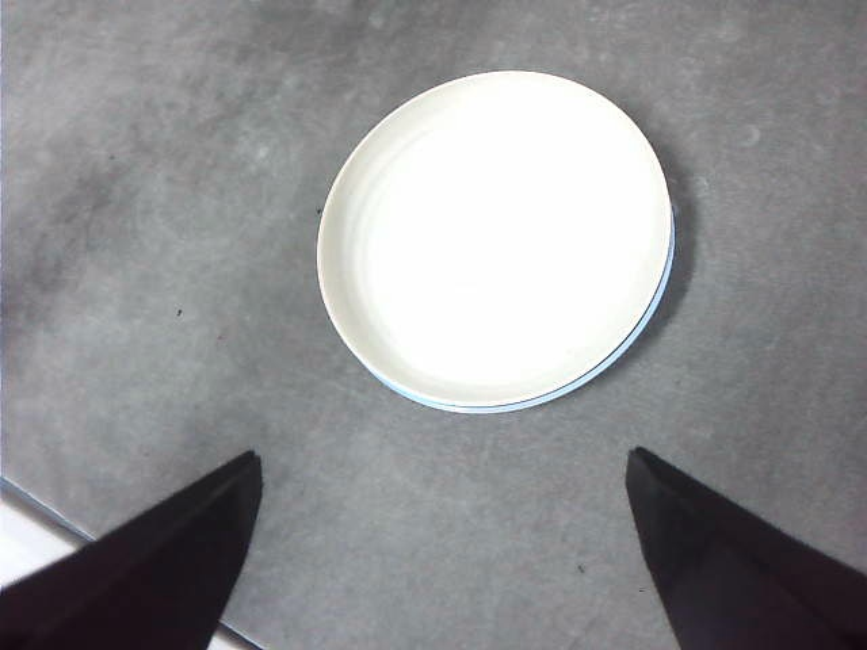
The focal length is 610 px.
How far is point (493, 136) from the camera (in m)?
0.39
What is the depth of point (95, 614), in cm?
7.3
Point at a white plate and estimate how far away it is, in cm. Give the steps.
Pixel: (497, 233)
Opposite edges: (333, 323), (656, 161)
Size in the image = √((656 − 333)² + (323 − 161)²) = 361 px
Actual size ≈ 20.2 cm
Distance = focal length × actual size / size in the image = 610 × 20.2 / 361 = 34.1 cm
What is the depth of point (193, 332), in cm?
42.1
